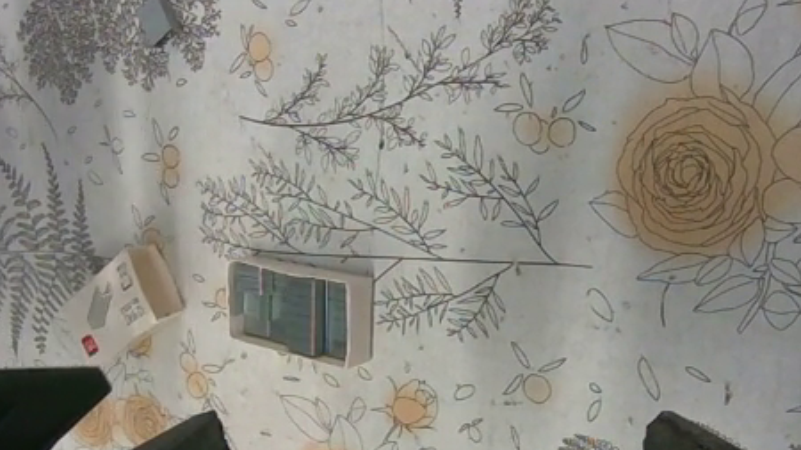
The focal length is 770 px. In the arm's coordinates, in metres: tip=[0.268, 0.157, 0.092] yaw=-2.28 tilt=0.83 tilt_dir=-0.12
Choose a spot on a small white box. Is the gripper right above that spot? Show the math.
Small white box: at (123, 301)
Where the gripper would land: (597, 339)
Gap right in the image: about -0.188 m
Gap up in the image: about -0.002 m
Image right, in the arm's axes = (cos(yaw), sin(yaw)) = (cos(-2.28), sin(-2.28)) = (-0.651, -0.759)
Image up, in the arm's axes = (-sin(yaw), cos(yaw)) = (0.759, -0.651)
Move = gap right * image right + gap up * image up = -0.188 * (-0.651, -0.759) + (-0.002) * (0.759, -0.651) = (0.121, 0.144) m
Target = tip + move = (0.268, 0.157) + (0.121, 0.144) = (0.389, 0.301) m
Distance to move = sqrt(0.121^2 + 0.144^2) = 0.188 m
Lined up (within 0.02 m)? 0.188 >= 0.02, so no
